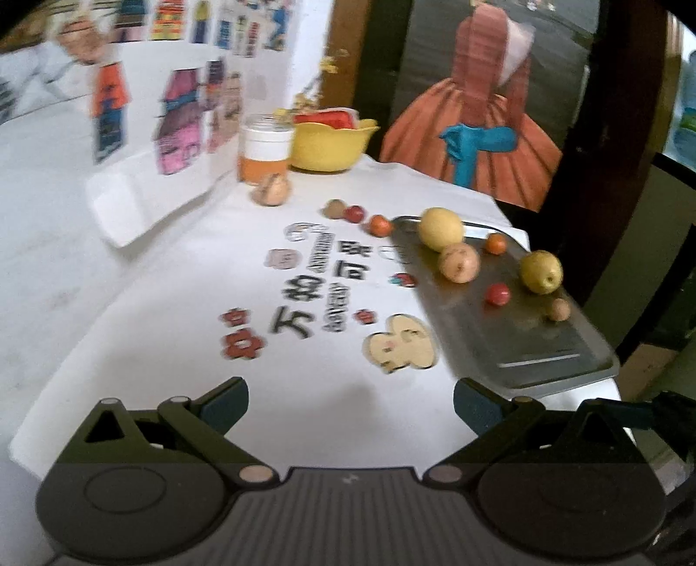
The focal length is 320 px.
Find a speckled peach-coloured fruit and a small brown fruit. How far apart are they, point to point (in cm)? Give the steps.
Speckled peach-coloured fruit: pixel (459, 262), depth ≈ 32.8 cm
Small brown fruit: pixel (558, 309), depth ≈ 30.5 cm
Gap across the image ≈ 12.5 cm
Depth gap = 32.8 - 30.5 = 2.3 cm
Distance = √(gap across the image² + depth gap²) = √(12.5² + 2.3²) = 12.7 cm
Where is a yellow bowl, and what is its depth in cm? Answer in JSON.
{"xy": [329, 146], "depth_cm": 50.6}
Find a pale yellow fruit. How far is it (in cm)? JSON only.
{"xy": [440, 229], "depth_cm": 36.5}
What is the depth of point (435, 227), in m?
0.367
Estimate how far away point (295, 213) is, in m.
0.418
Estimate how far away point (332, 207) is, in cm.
41.1
